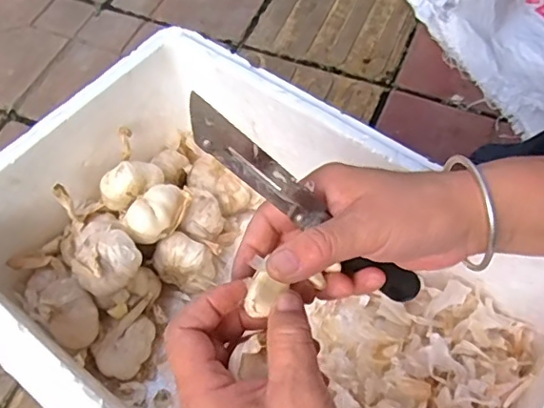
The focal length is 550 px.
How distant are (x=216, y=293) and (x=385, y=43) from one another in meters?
0.886

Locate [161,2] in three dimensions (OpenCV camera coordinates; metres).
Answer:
(-0.227, -0.416, 1.158)

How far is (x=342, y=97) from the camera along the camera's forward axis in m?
0.996

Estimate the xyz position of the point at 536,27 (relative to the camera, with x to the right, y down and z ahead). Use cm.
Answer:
(51.2, -34.2, 104.6)

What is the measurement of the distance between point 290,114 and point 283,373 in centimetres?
25.1

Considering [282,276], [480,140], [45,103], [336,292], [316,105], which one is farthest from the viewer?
[45,103]

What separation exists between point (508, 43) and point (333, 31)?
33.3 centimetres

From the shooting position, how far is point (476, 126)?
3.090 ft

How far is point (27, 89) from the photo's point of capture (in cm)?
104.6

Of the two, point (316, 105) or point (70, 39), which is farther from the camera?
point (70, 39)

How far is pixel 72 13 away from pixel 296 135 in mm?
862

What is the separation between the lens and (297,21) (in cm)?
110.7

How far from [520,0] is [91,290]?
1.005 metres

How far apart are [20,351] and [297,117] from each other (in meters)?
0.257

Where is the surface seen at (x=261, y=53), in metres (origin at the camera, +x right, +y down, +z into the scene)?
(-0.020, -0.288, 1.065)

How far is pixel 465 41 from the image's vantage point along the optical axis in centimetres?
100.6

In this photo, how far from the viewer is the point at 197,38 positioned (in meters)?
0.500

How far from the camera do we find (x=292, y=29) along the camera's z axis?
1.096 m

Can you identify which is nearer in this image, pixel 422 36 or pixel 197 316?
pixel 197 316

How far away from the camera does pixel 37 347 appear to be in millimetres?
353

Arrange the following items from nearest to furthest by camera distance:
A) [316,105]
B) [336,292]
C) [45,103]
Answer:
[336,292] < [316,105] < [45,103]

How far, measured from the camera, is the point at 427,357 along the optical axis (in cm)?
43.3

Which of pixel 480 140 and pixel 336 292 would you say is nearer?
pixel 336 292
